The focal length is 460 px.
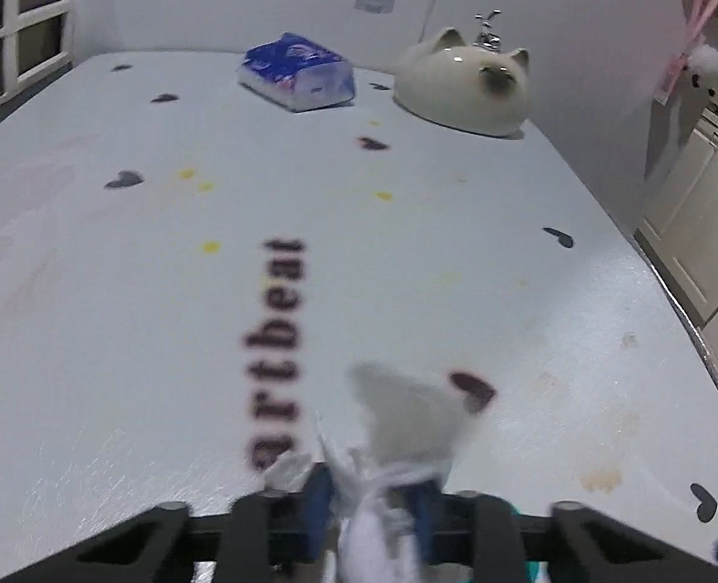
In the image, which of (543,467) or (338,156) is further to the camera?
(338,156)

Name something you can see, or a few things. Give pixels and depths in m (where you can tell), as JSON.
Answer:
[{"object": "cat-shaped ceramic dish", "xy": [464, 87], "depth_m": 0.501}, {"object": "blue tissue pack", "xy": [298, 72], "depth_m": 0.447}, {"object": "crumpled white tissue", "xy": [409, 418]}]

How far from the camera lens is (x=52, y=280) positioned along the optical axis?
232mm

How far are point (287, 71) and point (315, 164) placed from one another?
0.496 ft

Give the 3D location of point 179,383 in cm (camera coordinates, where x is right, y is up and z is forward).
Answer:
(-8.4, -4.1, 20.1)

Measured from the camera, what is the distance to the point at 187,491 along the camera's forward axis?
164mm

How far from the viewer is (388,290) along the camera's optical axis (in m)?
0.281

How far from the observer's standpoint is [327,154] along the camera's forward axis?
40.6 cm

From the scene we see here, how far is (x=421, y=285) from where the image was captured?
292mm

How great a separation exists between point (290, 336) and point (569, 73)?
2.340ft

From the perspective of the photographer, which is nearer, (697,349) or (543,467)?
(543,467)

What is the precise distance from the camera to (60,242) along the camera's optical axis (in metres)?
0.257

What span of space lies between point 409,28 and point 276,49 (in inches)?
10.58

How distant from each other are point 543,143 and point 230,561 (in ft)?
2.179

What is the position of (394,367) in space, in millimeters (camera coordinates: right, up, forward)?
(18, -39, 236)

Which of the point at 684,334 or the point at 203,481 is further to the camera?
the point at 684,334

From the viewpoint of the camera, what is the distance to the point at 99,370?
196 millimetres

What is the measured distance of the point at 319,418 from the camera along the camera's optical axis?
0.203 meters
